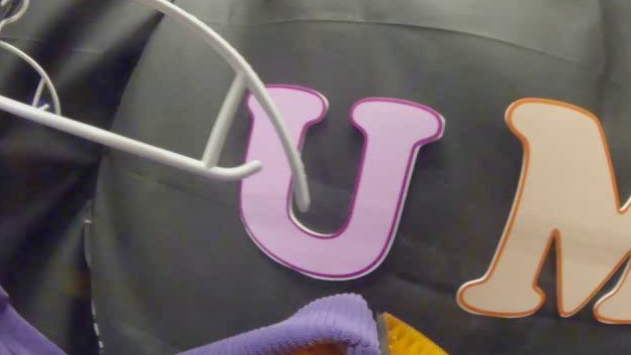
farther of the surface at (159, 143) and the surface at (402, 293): the surface at (159, 143)
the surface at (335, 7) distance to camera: 18.3 inches
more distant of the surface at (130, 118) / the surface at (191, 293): the surface at (130, 118)
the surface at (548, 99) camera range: 12.5 inches
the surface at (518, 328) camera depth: 12.1 inches
